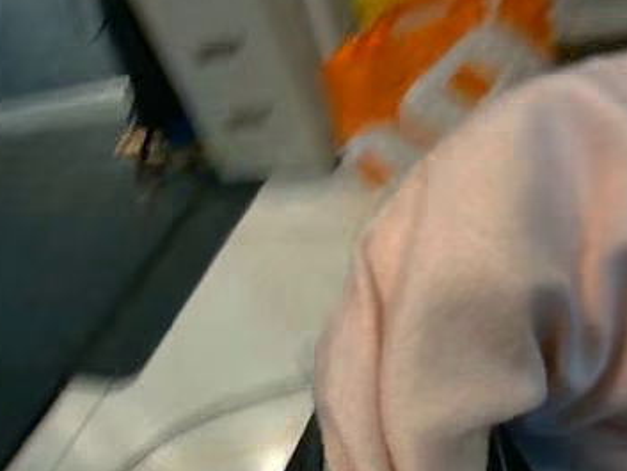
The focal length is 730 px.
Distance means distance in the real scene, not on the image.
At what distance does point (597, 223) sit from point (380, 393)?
32mm

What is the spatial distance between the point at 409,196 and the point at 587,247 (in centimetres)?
2.0

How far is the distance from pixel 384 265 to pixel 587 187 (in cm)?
2.5

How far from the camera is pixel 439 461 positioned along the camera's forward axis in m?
0.065

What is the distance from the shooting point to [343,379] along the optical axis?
0.233ft

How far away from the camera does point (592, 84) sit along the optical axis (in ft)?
0.293

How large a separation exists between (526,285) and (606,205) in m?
0.016

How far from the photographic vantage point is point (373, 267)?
78 millimetres

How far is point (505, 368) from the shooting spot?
0.069m

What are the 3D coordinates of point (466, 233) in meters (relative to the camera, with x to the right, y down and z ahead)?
(0.016, 0.000, 0.074)

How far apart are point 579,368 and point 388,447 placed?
26mm

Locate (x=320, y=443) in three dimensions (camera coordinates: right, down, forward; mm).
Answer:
(1, 22, 76)

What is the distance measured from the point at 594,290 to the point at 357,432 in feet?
0.101

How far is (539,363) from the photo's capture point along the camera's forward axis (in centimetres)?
7.1

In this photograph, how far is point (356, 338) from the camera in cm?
7.3

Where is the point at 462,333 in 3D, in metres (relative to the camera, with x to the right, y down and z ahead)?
(0.015, 0.010, 0.069)

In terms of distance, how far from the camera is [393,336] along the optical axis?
0.231 ft

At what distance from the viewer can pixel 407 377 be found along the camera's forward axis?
68mm
